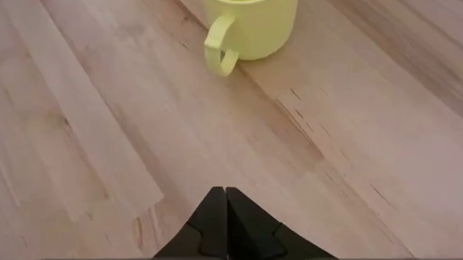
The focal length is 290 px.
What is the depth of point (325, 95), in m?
0.28
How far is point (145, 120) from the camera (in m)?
0.30
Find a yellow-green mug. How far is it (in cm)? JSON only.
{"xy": [252, 12], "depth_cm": 22.2}
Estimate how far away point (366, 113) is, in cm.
26.5
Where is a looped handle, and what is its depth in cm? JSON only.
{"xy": [226, 20], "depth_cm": 22.7}
